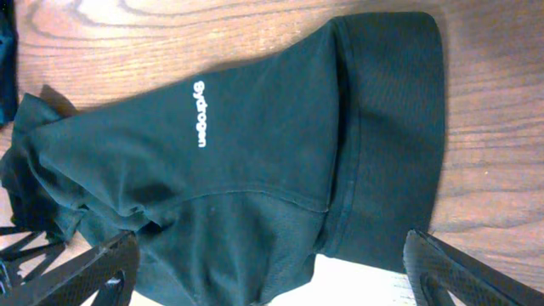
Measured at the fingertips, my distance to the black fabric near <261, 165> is 151 mm.
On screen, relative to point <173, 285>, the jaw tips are higher.
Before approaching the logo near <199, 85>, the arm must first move 70 mm to the left and 18 mm up.
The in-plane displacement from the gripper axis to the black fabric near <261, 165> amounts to 8 mm to the left and 41 mm down.
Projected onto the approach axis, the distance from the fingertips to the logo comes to 201 mm.
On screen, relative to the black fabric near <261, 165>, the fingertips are lower.
